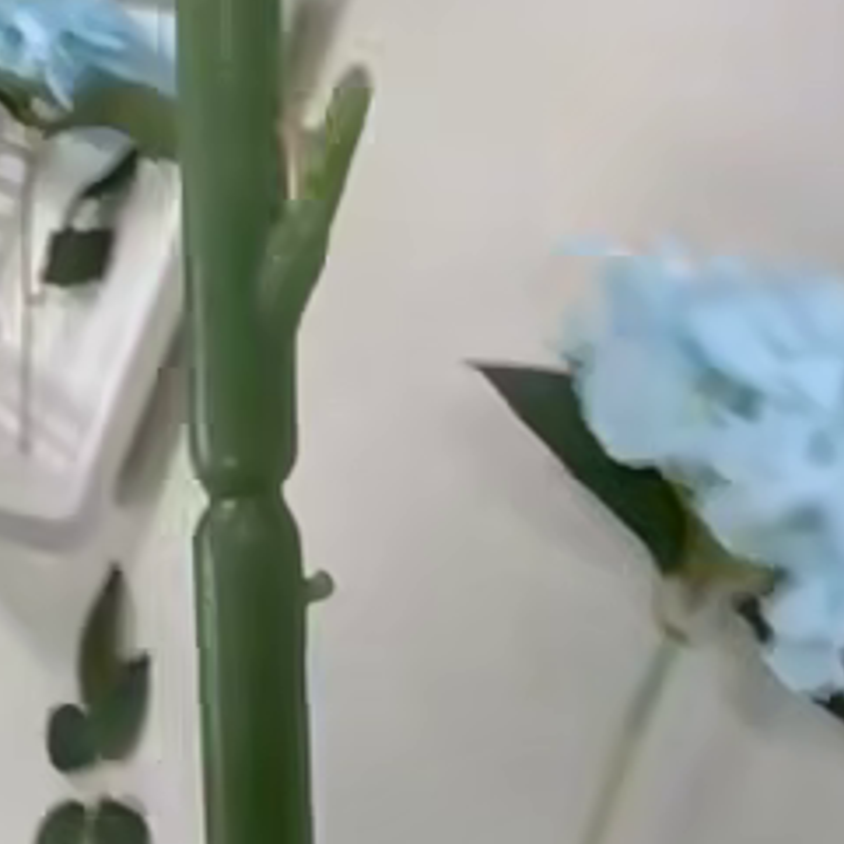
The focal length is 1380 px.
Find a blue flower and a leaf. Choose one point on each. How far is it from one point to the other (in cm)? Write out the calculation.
Blue flower: at (803, 432), depth ~ 36.6 cm
Leaf: at (656, 516), depth ~ 41.0 cm
Gap in the image plane ~ 4.0 cm
Depth gap = 41.0 - 36.6 = 4.4 cm
Distance = sqrt(gap in the image plane**2 + depth gap**2) = sqrt(4.0**2 + 4.4**2) = 5.9 cm
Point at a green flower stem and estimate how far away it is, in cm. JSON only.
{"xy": [639, 712], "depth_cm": 46.3}
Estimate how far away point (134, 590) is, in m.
0.730
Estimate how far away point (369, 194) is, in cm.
67.0
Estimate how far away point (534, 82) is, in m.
0.599
